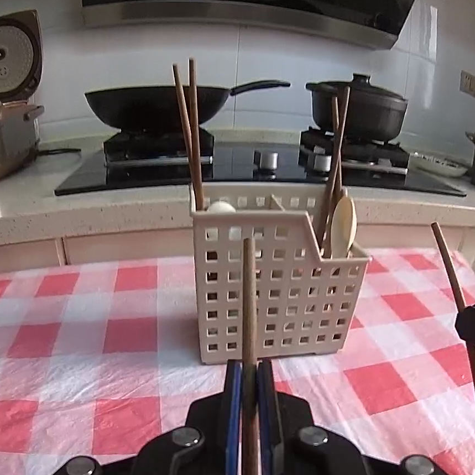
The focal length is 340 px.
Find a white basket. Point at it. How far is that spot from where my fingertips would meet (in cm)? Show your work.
Where the fingertips would meet: at (249, 376), depth ≈ 13.1 cm
White basket: at (307, 296), depth ≈ 28.4 cm
Forward = object depth − fingertip depth = 28.4 − 13.1 = 15.3 cm
Right of the fingertips ≈ 4.9 cm
Down from the fingertips ≈ -2.7 cm
Total distance = √(forward² + right² + down²) = √(15.3² + 4.9² + (-2.7)²) = 16.3 cm
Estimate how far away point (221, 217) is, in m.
0.234
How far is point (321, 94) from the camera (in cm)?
66.3
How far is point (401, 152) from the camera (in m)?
0.697
